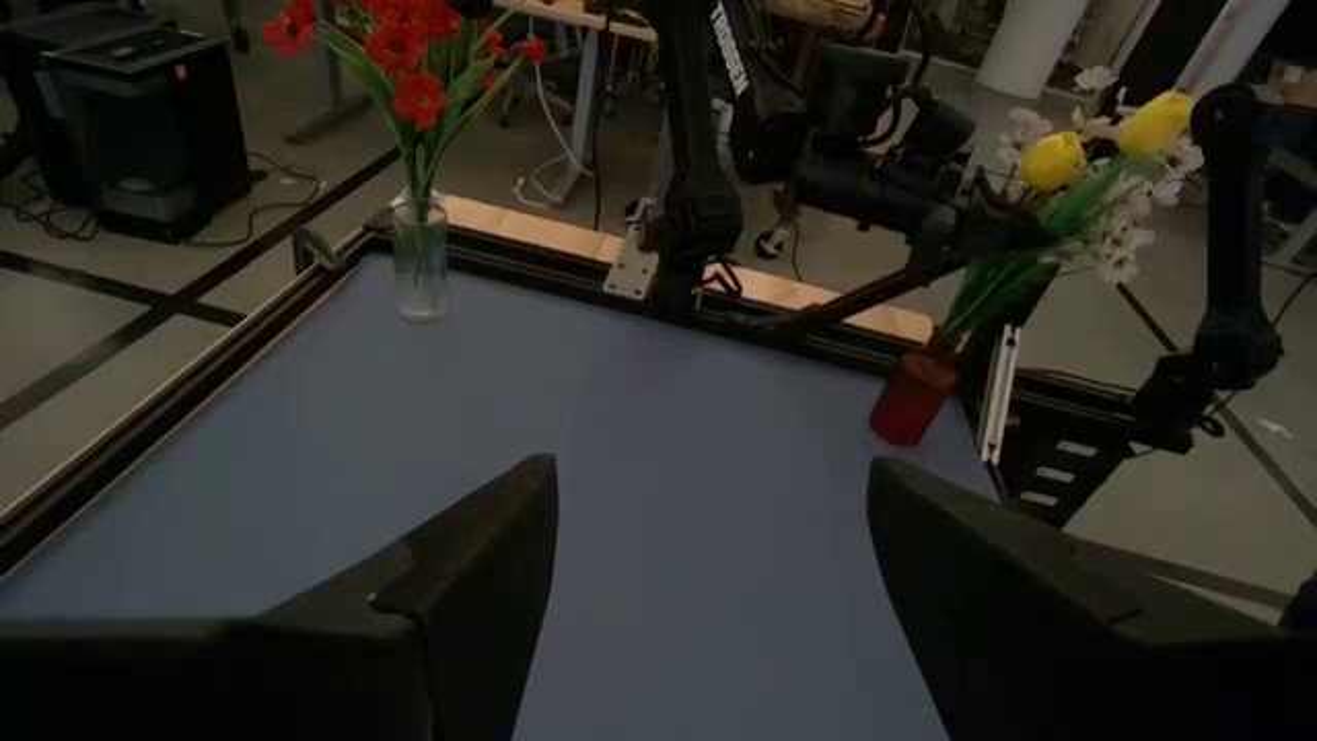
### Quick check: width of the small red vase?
Best guess: 5.5 centimeters.

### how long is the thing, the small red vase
Best guess, 11.9 centimeters.

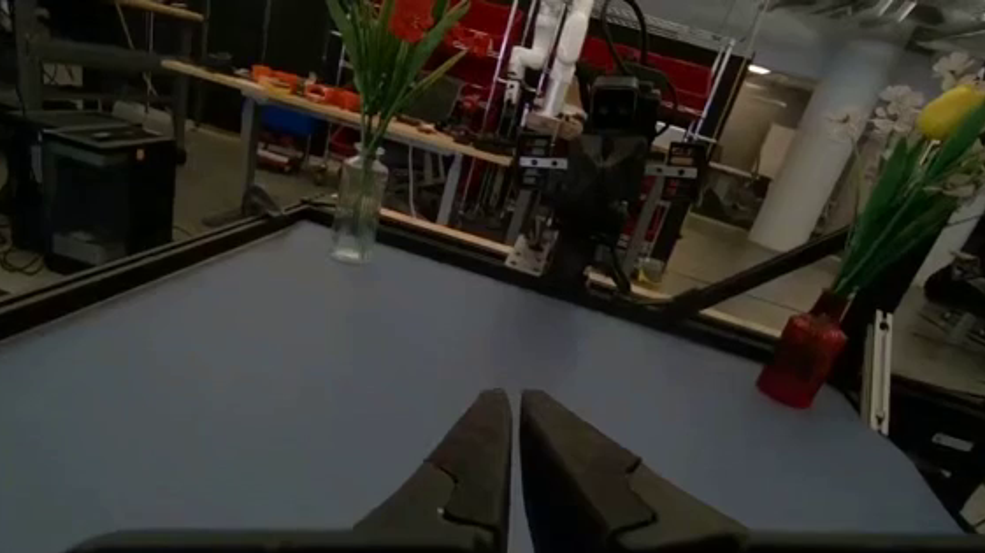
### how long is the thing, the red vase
Best guess, 10.7 centimeters.

